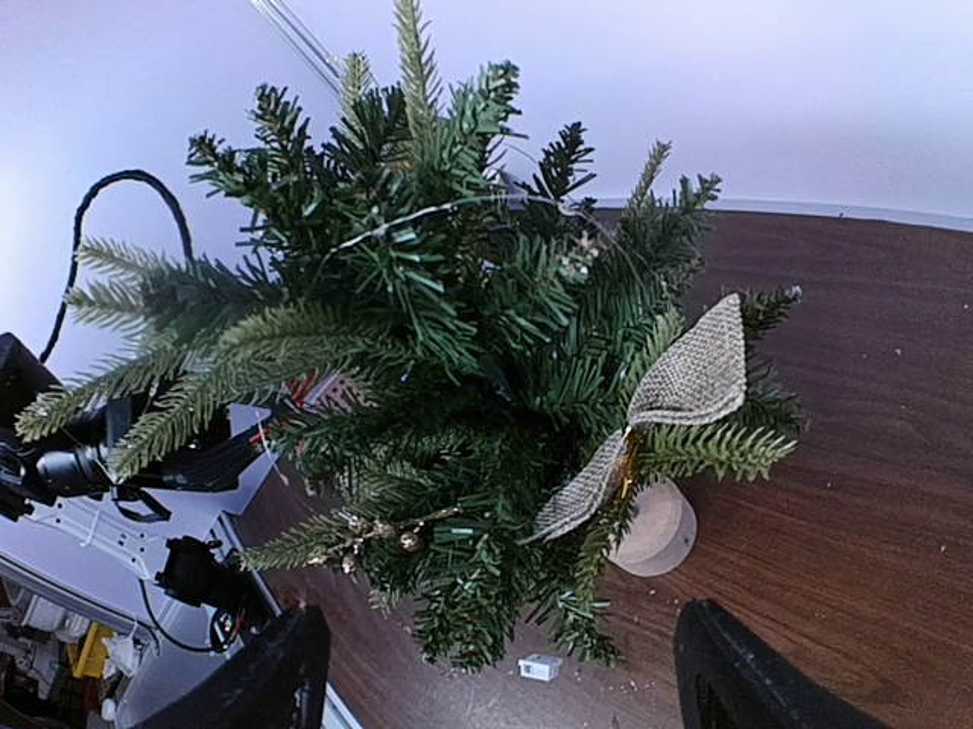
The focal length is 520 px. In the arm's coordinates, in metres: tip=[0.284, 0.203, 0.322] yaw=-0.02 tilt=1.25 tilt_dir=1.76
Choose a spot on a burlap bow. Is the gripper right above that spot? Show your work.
Burlap bow: pixel (677, 403)
Going straight down, the gripper lands at: (737, 699)
Gap right in the image ≈ 0.039 m (as if seen from straight overhead; perspective puts the point's pixel left of the landing spot)
Gap up in the image ≈ 0.075 m
Image right, in the arm's axes = (cos(yaw), sin(yaw)) = (cos(-0.02), sin(-0.02)) = (1.000, -0.020)
Image up, in the arm's axes = (-sin(yaw), cos(yaw)) = (0.020, 1.000)
Move = gap right · image right + gap up · image up = 0.039 · (1.000, -0.020) + 0.075 · (0.020, 1.000) = (0.041, 0.074) m
Target = tip + move = (0.284, 0.203) + (0.041, 0.074) = (0.325, 0.277) m
Length of the move = √(0.041² + 0.074²) = 0.085 m
Lined up (within 0.02 m)? 0.085 ≥ 0.02, so no
